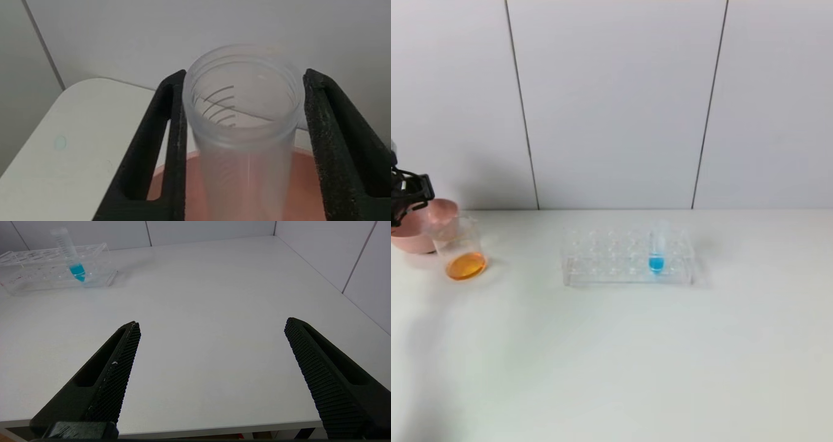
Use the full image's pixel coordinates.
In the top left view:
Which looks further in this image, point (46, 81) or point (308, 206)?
point (46, 81)

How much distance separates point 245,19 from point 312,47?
0.130 ft

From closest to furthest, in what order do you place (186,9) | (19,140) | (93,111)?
(186,9) → (93,111) → (19,140)

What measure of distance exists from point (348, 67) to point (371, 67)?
12 mm

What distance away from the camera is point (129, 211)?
7.7cm

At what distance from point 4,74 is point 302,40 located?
0.257 metres

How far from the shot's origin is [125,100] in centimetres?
28.6

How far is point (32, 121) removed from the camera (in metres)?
0.398

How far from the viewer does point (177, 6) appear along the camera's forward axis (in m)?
0.213

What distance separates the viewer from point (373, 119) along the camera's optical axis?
0.783 feet

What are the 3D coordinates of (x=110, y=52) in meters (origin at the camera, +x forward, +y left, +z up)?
(0.266, 0.059, 0.040)

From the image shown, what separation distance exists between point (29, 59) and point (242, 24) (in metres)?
0.182

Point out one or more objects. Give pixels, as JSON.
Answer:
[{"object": "clear test tube", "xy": [243, 168]}]

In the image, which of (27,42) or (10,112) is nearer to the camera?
(27,42)

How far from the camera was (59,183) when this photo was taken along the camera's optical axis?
25.4 centimetres

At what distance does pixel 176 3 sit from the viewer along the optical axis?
8.30 inches

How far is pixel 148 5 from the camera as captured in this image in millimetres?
219

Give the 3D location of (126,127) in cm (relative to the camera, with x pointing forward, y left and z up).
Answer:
(27.4, 4.9, -1.2)
